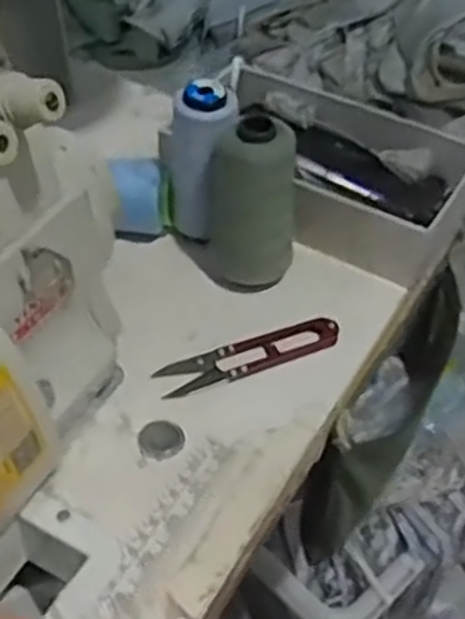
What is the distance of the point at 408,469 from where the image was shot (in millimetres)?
913

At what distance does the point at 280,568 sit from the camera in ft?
2.865

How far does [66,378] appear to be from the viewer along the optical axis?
1.512 ft

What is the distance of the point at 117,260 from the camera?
56.1 cm

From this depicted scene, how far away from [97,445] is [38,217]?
139 mm

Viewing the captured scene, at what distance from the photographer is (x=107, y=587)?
406 millimetres

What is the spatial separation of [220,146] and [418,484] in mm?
539

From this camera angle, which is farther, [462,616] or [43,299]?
[462,616]

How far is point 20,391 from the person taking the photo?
1.289ft

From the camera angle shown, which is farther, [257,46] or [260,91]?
[257,46]

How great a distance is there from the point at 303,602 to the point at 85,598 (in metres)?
0.502

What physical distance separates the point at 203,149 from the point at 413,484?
1.748 feet

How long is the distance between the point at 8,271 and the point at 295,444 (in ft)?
0.622

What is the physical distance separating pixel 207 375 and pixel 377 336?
0.114 metres

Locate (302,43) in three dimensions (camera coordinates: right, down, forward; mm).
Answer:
(149, -568, 1802)

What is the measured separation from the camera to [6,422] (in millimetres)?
388

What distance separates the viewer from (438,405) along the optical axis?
1001 mm

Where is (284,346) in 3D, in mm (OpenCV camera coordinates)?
(33, 24, 520)

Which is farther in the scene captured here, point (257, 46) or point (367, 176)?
point (257, 46)

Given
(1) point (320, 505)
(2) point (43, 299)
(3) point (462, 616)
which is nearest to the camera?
(2) point (43, 299)

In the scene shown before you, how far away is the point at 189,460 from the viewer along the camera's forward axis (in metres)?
0.461

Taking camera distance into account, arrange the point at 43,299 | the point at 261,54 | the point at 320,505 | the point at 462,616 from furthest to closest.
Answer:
the point at 261,54, the point at 462,616, the point at 320,505, the point at 43,299

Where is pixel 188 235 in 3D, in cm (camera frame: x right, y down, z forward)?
(-3.0, -5.0, 56.6)
